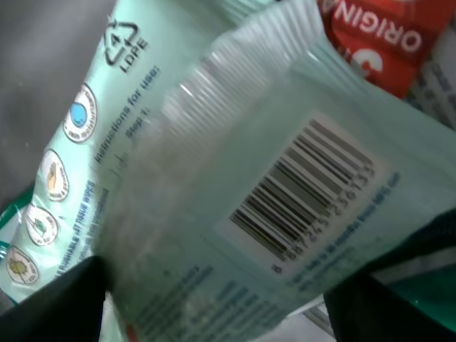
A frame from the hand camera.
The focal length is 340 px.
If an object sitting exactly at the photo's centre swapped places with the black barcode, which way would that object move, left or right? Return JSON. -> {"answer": "right"}
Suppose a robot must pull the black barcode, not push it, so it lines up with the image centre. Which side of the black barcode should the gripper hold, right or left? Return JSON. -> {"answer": "left"}
